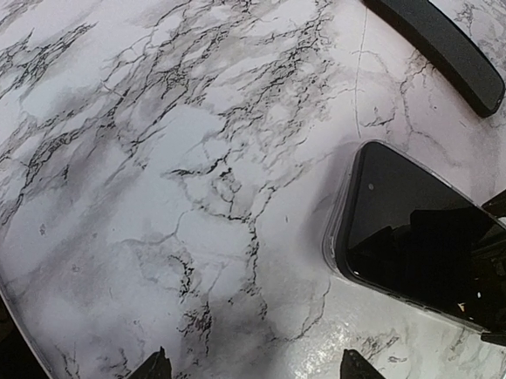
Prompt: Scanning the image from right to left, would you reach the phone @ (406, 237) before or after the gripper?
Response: before

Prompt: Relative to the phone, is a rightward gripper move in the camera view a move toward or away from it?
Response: toward

